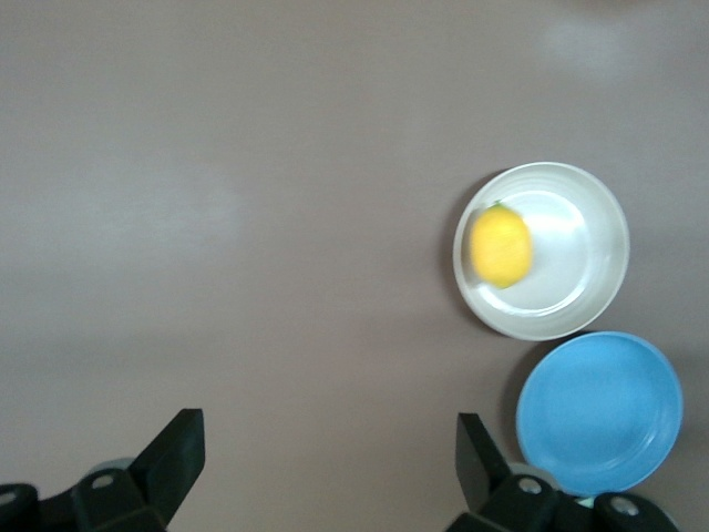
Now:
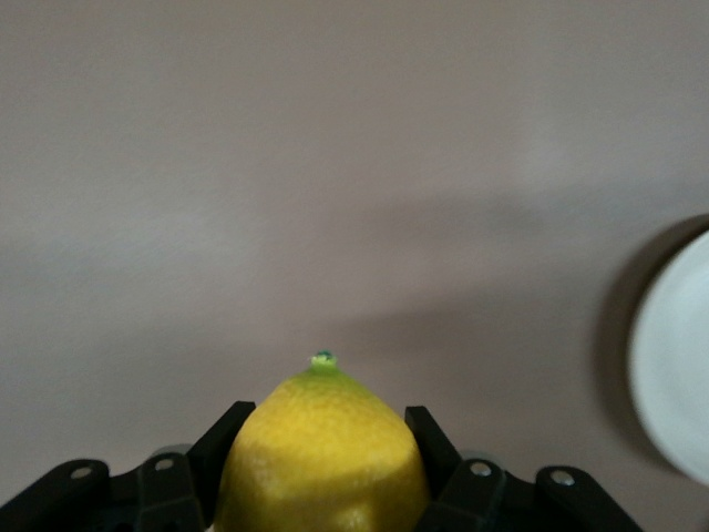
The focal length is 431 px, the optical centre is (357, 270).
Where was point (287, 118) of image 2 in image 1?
[256, 91]
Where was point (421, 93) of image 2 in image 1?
[338, 82]
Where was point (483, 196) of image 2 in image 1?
[374, 147]
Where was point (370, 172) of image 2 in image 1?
[305, 127]
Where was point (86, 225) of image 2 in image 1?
[129, 149]
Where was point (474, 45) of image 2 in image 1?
[372, 55]
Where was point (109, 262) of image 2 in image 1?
[141, 172]
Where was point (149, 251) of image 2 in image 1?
[166, 167]
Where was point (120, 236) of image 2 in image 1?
[149, 157]
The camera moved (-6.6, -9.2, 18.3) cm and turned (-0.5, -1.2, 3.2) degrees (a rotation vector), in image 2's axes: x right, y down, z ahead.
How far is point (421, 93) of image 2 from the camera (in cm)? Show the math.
Match in image 1: (338, 82)
Lens distortion: small
Without the rotation = (338, 82) rotated by (0.5, 1.2, -3.2) degrees = (336, 79)
Parallax in x = 336 − 421 = -85 px
Pixels from centre = 336 − 357 = -21 px
Depth = (focal length × move right − pixels from centre × move ahead) ÷ parallax = (431 × (-6.6) − (-21) × 18.3) ÷ (-85) = (-2844.6 − (-384.3)) ÷ (-85) = -2460.3 ÷ (-85) = 28.9 cm
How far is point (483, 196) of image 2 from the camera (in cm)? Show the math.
Match in image 1: (374, 147)
Lens distortion: small
Without the rotation = (374, 147) rotated by (0.5, 1.2, -3.2) degrees = (376, 142)
Parallax in x = 376 − 483 = -107 px
Pixels from centre = 376 − 357 = 19 px
Depth = (focal length × move right − pixels from centre × move ahead) ÷ parallax = (431 × (-6.6) − 19 × 18.3) ÷ (-107) = (-2844.6 − 347.7) ÷ (-107) = -3192.3 ÷ (-107) = 29.8 cm
